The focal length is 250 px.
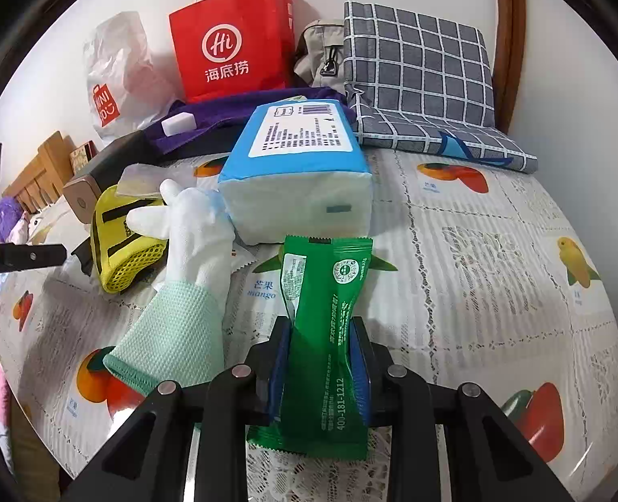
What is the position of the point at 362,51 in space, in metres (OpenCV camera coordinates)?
(0.076, -0.305, 0.281)

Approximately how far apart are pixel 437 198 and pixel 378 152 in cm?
9.0

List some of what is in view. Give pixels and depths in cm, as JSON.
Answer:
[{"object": "checked cushion", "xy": [418, 68], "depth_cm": 28.8}, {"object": "blue tissue pack", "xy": [297, 168], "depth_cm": 13.0}, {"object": "green packet", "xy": [330, 277], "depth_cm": 13.0}]

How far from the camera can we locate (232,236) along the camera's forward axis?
0.483ft

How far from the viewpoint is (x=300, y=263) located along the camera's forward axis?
5.26 inches

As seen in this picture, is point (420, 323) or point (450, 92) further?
point (450, 92)

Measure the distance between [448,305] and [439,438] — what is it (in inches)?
3.00

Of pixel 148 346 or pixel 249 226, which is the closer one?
pixel 148 346

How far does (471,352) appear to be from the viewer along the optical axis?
10.6 cm

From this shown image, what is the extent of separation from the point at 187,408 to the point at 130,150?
31.8 centimetres

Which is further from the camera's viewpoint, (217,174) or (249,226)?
(217,174)

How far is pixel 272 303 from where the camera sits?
137 mm

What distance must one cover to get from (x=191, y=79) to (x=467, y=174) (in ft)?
1.739

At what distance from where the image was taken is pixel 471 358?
103mm

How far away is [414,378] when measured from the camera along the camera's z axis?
6.7 centimetres

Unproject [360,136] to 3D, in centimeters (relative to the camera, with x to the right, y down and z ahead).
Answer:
(5.6, -12.7, 25.0)

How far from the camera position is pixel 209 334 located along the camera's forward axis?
0.106 metres

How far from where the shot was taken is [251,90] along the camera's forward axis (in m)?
0.403
